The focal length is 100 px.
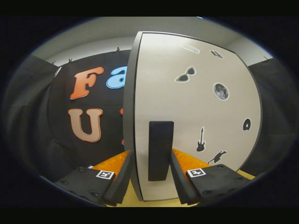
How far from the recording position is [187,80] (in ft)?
0.553

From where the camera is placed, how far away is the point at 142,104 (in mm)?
167

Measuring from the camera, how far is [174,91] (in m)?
0.168

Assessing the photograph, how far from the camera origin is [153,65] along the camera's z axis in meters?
0.172

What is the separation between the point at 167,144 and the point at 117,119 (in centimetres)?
56.1

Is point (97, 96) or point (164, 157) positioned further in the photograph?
point (97, 96)

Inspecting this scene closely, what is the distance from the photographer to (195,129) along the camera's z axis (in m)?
0.165

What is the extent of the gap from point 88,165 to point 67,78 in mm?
879

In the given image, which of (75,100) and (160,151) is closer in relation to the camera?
(160,151)

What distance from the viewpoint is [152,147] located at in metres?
0.136

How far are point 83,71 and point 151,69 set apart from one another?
786mm

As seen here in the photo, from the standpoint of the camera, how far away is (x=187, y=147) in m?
0.166

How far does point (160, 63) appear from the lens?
0.567 feet

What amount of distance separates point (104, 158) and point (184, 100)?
2.383 feet

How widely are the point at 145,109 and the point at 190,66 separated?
0.130m

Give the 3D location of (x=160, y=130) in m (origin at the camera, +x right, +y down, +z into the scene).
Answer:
(0.014, 0.029, 0.135)

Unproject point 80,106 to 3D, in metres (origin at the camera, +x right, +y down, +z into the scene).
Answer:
(-0.509, -0.047, 0.631)

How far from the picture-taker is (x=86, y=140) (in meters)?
0.624

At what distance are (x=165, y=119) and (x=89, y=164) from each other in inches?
32.80

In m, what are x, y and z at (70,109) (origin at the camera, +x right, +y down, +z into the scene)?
(-0.621, -0.032, 0.624)

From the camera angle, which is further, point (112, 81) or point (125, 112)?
point (112, 81)
